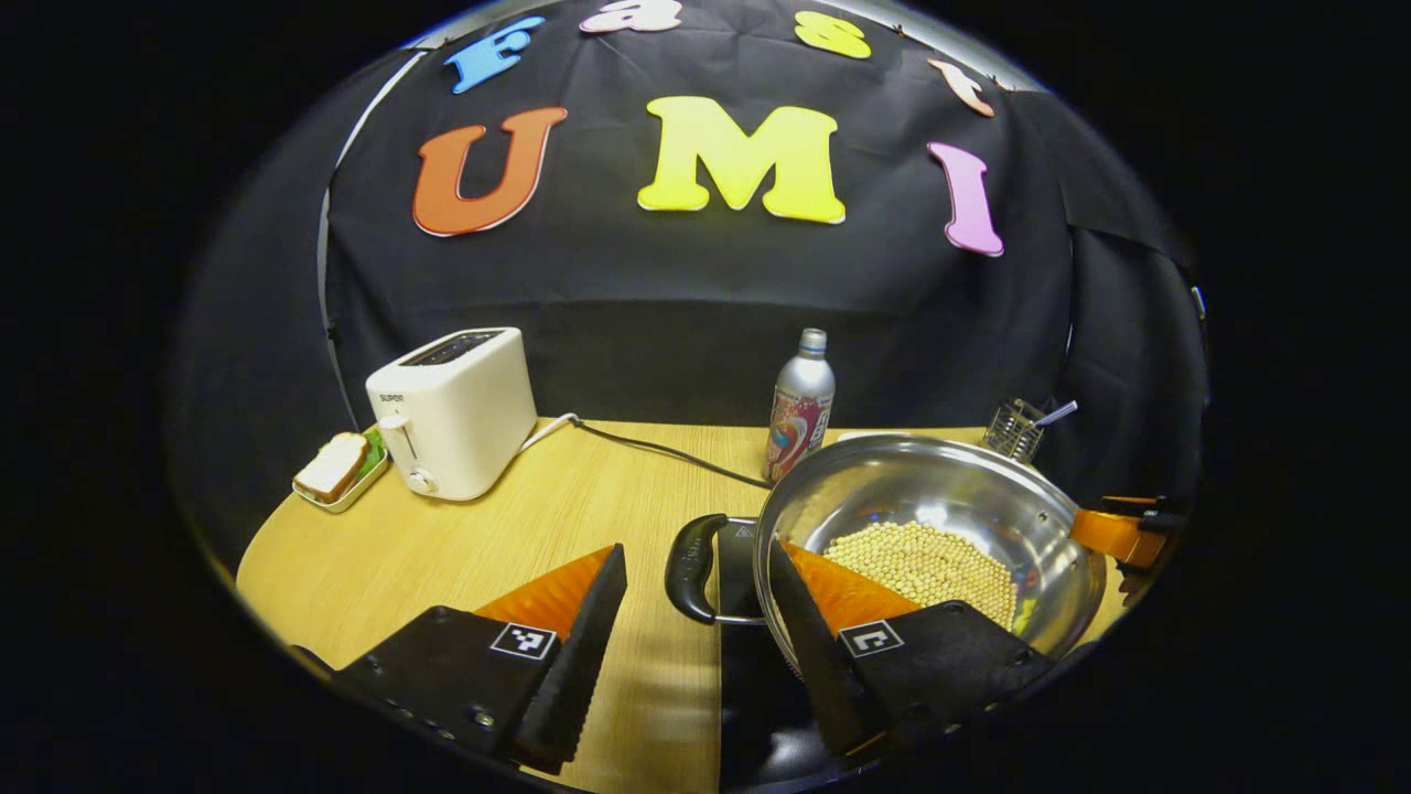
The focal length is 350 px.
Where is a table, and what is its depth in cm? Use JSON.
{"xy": [463, 551], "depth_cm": 23.9}
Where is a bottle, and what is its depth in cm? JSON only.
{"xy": [801, 406], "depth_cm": 31.9}
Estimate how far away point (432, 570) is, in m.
0.206
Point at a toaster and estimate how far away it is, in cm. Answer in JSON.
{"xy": [454, 410], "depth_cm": 27.5}
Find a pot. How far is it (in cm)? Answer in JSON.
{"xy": [937, 518], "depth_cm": 22.4}
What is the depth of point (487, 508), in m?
0.299
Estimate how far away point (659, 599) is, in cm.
22.9
